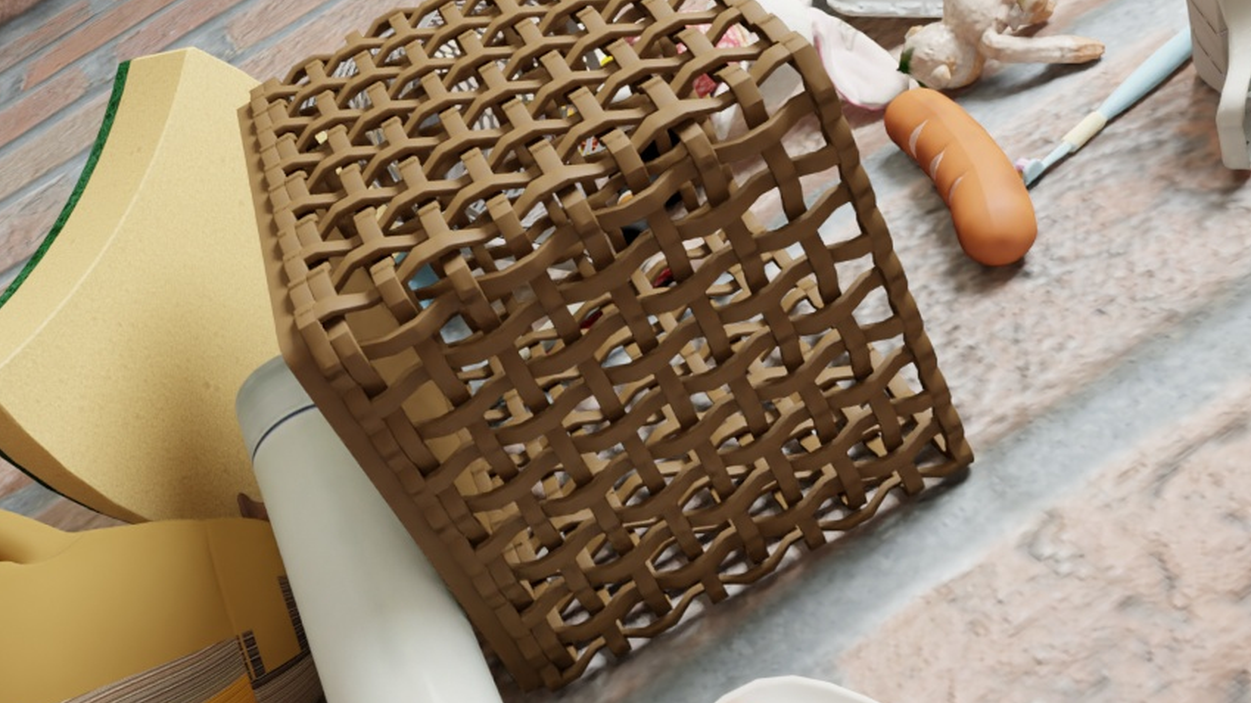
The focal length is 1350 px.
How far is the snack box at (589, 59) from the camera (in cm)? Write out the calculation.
Opposite edges: (518, 98), (653, 156)
Physical size ≈ 11.0 cm
Size in pixels = √((653 − 518)² + (156 − 98)²) = 147 px
Depth = focal length × physical size / size in pixels = 1350 × 11.0 / 147 = 101.0 cm
